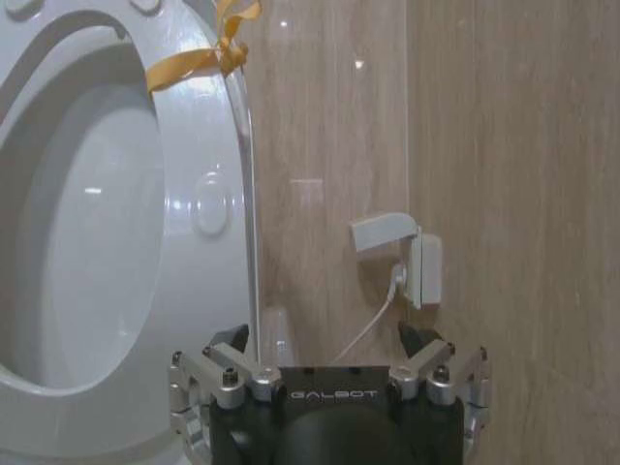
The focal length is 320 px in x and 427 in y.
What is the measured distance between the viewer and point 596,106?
224mm

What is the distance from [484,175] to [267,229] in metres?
0.434

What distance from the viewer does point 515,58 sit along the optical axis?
30.5cm

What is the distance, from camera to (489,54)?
1.140 feet

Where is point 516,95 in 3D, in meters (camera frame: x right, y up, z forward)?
(0.199, 0.106, 0.305)

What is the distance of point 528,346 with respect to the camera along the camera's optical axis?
299mm

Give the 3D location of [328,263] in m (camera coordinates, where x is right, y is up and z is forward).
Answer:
(0.034, -0.039, 0.683)

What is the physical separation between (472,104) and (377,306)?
0.386 m

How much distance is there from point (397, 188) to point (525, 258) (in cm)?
40.6

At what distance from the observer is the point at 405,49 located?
62.0cm

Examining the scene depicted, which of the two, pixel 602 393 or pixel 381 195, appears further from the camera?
pixel 381 195

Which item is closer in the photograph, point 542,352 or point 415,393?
point 415,393

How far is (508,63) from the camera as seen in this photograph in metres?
0.317

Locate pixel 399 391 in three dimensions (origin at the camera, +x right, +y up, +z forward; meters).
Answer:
(0.036, -0.047, 0.131)

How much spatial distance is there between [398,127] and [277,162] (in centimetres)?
26.6

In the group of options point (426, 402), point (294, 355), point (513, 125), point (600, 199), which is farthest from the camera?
point (294, 355)

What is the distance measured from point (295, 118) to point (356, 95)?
0.466 ft

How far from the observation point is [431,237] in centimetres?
52.2

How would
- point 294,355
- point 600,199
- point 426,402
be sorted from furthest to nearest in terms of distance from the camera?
point 294,355, point 600,199, point 426,402

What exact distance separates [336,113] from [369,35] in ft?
0.510

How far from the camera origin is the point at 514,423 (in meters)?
0.322

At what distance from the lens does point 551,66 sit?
0.263 m

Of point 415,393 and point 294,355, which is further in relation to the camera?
point 294,355
